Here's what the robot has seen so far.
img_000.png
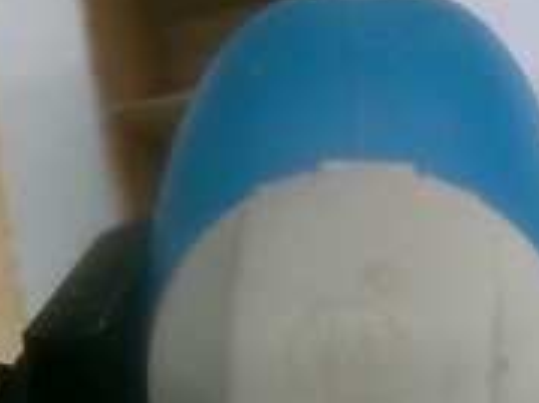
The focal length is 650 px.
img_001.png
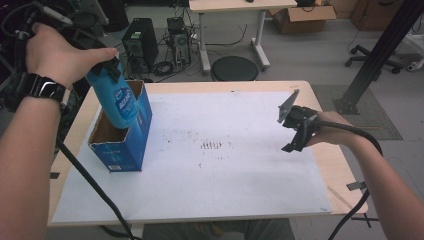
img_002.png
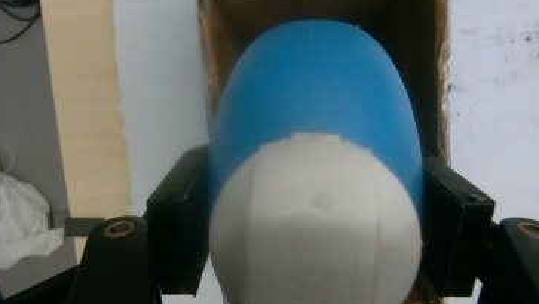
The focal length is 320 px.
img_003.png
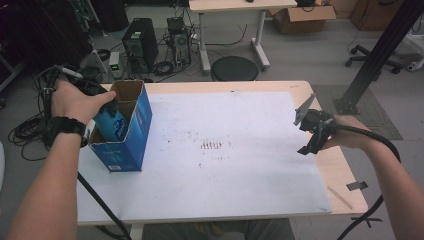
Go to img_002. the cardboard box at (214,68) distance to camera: 137 mm
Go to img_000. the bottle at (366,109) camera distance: 74 mm
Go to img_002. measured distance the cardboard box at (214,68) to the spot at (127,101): 212 mm
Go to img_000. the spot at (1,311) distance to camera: 462 mm
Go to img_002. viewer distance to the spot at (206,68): 135 mm
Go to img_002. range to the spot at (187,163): 89 mm
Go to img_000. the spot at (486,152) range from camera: 74 mm
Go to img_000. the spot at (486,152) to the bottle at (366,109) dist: 14 mm
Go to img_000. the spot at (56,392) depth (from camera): 71 mm
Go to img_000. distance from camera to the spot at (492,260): 61 mm
